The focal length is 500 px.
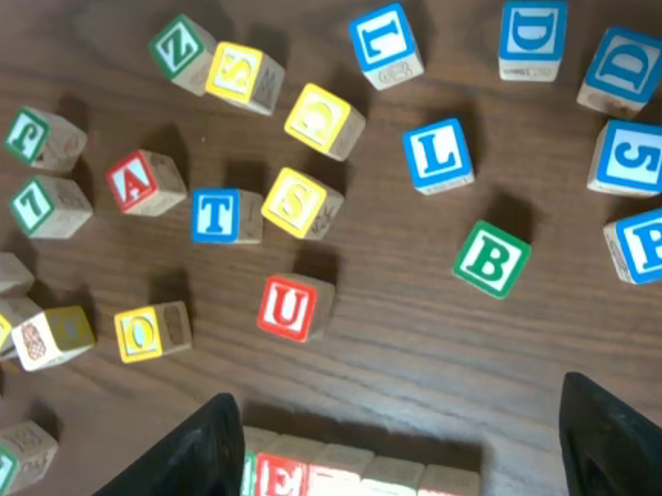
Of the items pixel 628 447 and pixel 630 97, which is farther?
pixel 630 97

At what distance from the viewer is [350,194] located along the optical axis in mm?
296

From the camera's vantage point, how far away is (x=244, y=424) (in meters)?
0.320

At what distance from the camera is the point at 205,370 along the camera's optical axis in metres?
0.330

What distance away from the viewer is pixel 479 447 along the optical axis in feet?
0.880

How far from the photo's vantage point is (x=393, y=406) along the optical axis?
28.6 centimetres

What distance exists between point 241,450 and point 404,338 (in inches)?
7.58

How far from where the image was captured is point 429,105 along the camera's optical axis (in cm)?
28.0

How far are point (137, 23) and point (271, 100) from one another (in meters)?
0.122

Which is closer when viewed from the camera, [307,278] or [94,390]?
[307,278]

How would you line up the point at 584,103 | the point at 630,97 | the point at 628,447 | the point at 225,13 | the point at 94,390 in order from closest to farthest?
the point at 628,447 → the point at 630,97 → the point at 584,103 → the point at 225,13 → the point at 94,390

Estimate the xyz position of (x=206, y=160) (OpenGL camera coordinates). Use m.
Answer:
(-0.079, 0.056, -0.331)

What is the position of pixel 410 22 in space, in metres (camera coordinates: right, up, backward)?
(0.047, 0.131, -0.284)

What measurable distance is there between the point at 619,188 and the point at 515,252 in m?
0.058

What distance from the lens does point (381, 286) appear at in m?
0.289

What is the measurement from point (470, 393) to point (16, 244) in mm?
336

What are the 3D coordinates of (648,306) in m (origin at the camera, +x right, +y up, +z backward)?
(0.163, -0.030, -0.239)

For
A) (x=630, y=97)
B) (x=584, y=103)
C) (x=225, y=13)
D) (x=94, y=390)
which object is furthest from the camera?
(x=94, y=390)

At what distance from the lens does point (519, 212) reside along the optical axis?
0.859 ft

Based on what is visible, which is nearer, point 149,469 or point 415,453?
point 149,469

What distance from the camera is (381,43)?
10.21 inches

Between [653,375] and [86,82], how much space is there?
40.1 cm

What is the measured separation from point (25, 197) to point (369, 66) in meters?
0.240
